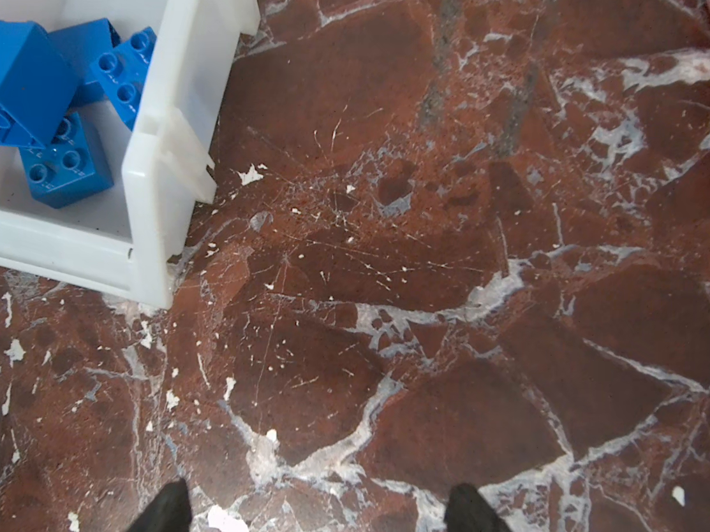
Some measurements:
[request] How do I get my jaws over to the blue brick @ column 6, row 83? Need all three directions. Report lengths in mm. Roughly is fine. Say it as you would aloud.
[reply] One hundred twenty-six millimetres to the left, sixty-eight millimetres up, one hundred twenty-one millimetres forward.
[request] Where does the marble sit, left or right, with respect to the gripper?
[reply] Right.
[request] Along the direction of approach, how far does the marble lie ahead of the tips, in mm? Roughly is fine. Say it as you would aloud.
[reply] One hundred twenty-two millimetres.
